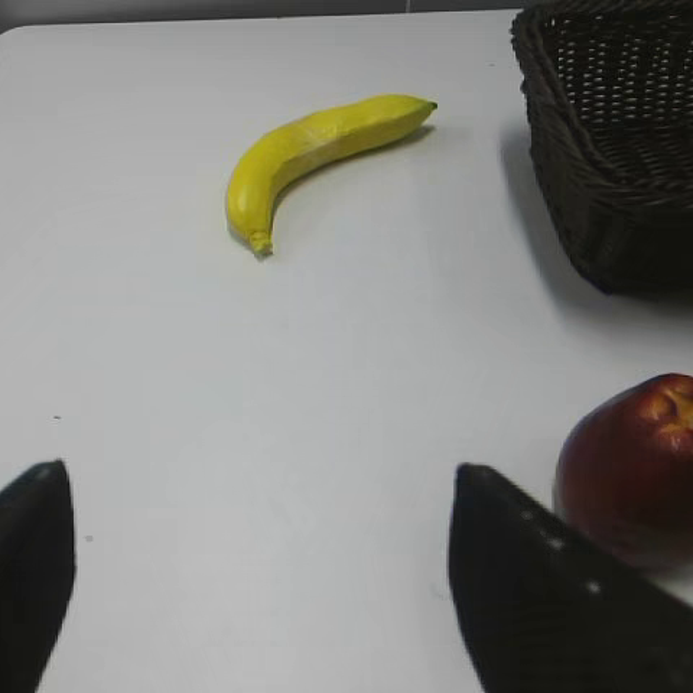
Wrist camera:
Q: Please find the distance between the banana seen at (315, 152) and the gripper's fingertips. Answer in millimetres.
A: 404 millimetres
